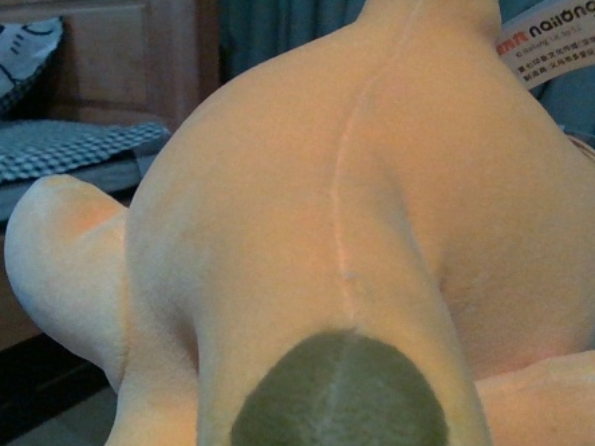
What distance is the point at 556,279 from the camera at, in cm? The camera is 11.2 cm from the point at 556,279.
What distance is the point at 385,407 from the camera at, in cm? The camera is 6.1 cm from the point at 385,407.
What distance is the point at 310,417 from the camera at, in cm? The camera is 5.9 cm from the point at 310,417.
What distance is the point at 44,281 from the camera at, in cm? The camera is 13.0 cm from the point at 44,281.
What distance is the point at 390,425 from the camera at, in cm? The camera is 6.0 cm from the point at 390,425.
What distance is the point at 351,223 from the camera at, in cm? The camera is 7.6 cm from the point at 351,223.
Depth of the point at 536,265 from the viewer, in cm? Estimated at 11.0 cm.
